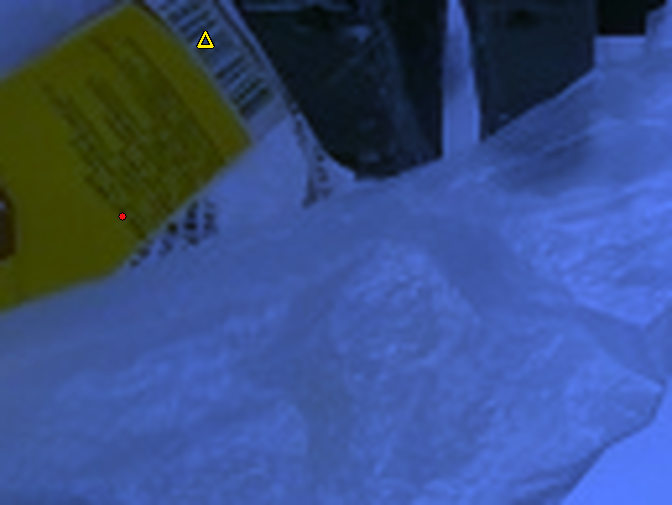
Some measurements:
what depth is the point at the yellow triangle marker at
~26.5 cm.
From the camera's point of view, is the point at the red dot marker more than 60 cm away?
No.
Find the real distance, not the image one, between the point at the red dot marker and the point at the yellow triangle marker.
~5.8 cm.
